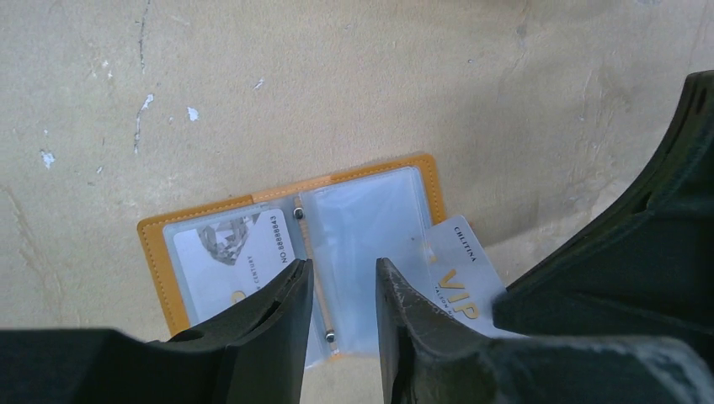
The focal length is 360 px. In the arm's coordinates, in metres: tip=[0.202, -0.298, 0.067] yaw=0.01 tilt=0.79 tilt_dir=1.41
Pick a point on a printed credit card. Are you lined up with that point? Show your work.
Printed credit card: at (234, 252)
Going straight down, the gripper lands at: (333, 247)
Gap right in the image: about -0.050 m
Gap up in the image: about 0.000 m
Image right, in the arm's axes = (cos(yaw), sin(yaw)) = (cos(0.01), sin(0.01)) = (1.000, 0.010)
Image up, in the arm's axes = (-sin(yaw), cos(yaw)) = (-0.010, 1.000)
Move = gap right * image right + gap up * image up = -0.050 * (1.000, 0.010) + 0.000 * (-0.010, 1.000) = (-0.050, -0.001) m
Goal = tip + move = (0.202, -0.298) + (-0.050, -0.001) = (0.152, -0.299) m
Length of the move = sqrt((-0.050)^2 + (-0.001)^2) = 0.050 m
Lined up (within 0.02 m)? 0.050 >= 0.02, so no
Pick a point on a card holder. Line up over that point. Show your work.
Card holder: at (350, 218)
Going straight down, the gripper lands at: (333, 247)
Gap right in the image: about 0.009 m
Gap up in the image: about 0.016 m
Image right, in the arm's axes = (cos(yaw), sin(yaw)) = (cos(0.01), sin(0.01)) = (1.000, 0.010)
Image up, in the arm's axes = (-sin(yaw), cos(yaw)) = (-0.010, 1.000)
Move = gap right * image right + gap up * image up = 0.009 * (1.000, 0.010) + 0.016 * (-0.010, 1.000) = (0.009, 0.016) m
Goal = tip + move = (0.202, -0.298) + (0.009, 0.016) = (0.211, -0.282) m
Length of the move = sqrt(0.009^2 + 0.016^2) = 0.018 m
Lined up to begin with (within 0.02 m)? 0.018 < 0.02, so yes
